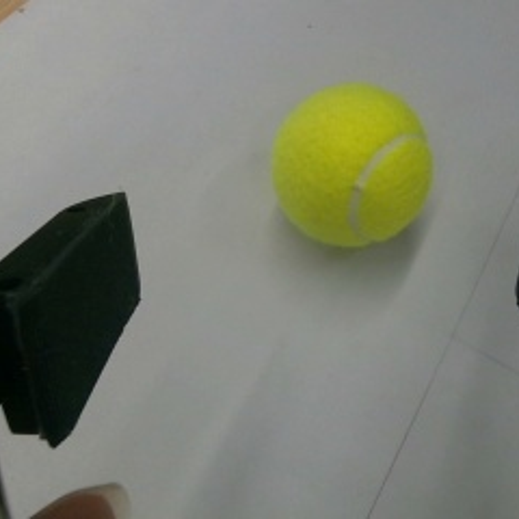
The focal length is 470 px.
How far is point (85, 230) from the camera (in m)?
0.081
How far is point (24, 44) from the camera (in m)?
0.267
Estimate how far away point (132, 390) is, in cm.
18.6
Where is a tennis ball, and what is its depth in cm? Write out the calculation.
Pixel: (351, 148)
Edges: (352, 85), (352, 245)
Span in the image = 245 - 85 = 160 px
True span ~ 6.1 cm
Depth = focal length * true span / span in the image = 470 * 6.1 / 160 = 17.9 cm
